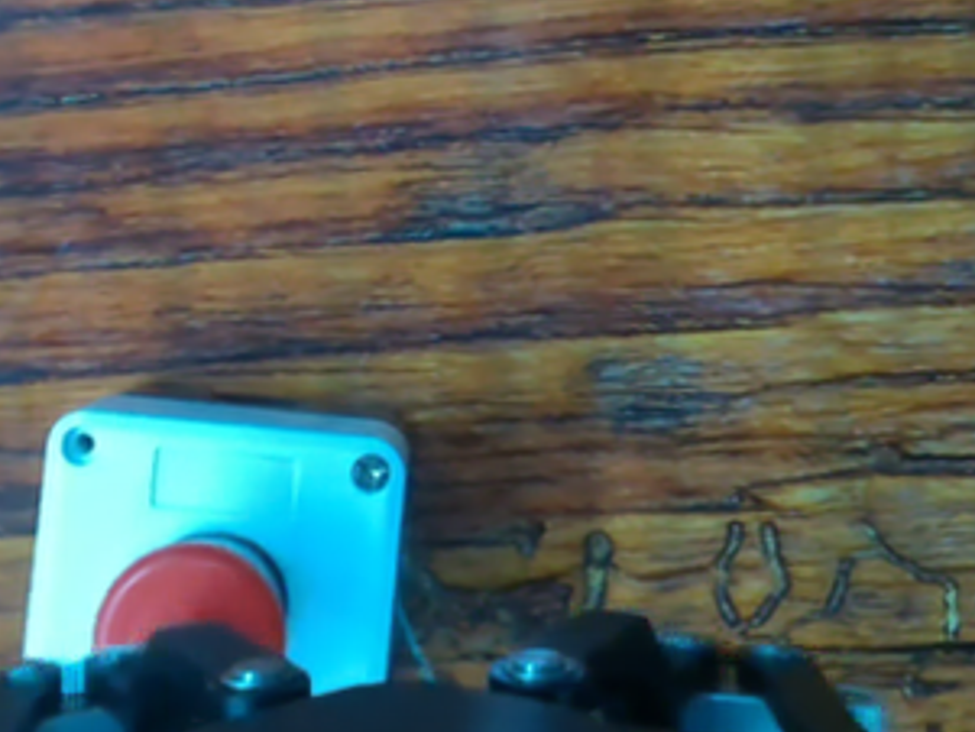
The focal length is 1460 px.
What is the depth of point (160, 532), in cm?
28.6
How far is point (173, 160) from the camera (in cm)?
35.7
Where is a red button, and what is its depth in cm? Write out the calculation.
Position in the image: (195, 581)
Opposite edges: (109, 595), (280, 598)
Size in the image = sqrt((280 - 109)**2 + (598 - 595)**2) = 171 px
Actual size ~ 3.0 cm
Depth = focal length * actual size / size in the image = 1460 * 3.0 / 171 = 25.6 cm
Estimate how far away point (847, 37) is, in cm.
35.6
